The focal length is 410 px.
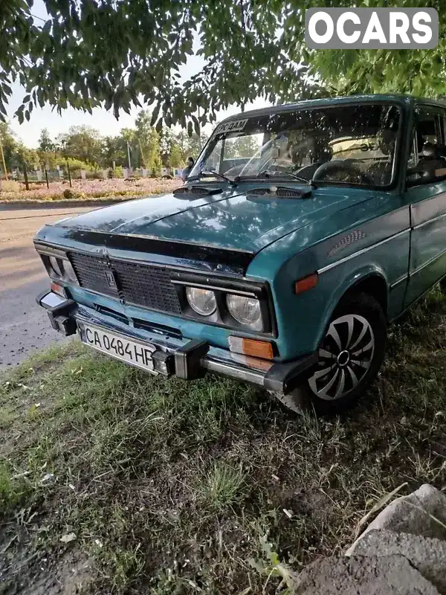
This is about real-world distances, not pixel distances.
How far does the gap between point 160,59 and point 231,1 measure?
1.05 meters

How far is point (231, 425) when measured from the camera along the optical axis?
103 inches

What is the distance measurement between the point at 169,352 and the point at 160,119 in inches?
98.5

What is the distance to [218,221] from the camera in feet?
7.74

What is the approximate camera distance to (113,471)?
2283mm

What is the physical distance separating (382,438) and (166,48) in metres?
3.68

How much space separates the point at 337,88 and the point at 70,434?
6.42m

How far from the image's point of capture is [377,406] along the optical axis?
8.84 ft

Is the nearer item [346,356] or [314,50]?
[346,356]

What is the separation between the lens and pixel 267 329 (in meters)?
1.99

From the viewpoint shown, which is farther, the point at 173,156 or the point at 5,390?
the point at 173,156

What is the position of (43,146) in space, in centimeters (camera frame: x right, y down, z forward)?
(-1473, -1241, 3391)

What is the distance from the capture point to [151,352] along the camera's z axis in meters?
2.28

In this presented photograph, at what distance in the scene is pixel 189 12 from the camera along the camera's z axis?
3756 millimetres

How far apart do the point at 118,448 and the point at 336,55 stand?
5.01 meters

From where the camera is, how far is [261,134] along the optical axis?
3.38m

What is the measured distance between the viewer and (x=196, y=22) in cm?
395

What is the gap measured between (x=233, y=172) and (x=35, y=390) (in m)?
2.34

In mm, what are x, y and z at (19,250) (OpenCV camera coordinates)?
(-4031, -936, 8195)

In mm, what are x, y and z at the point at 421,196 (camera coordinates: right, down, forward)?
(1455, -737, 3025)

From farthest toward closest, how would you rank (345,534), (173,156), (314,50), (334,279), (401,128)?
(173,156) > (314,50) > (401,128) > (334,279) > (345,534)

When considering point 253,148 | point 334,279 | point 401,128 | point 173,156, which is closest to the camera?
point 334,279
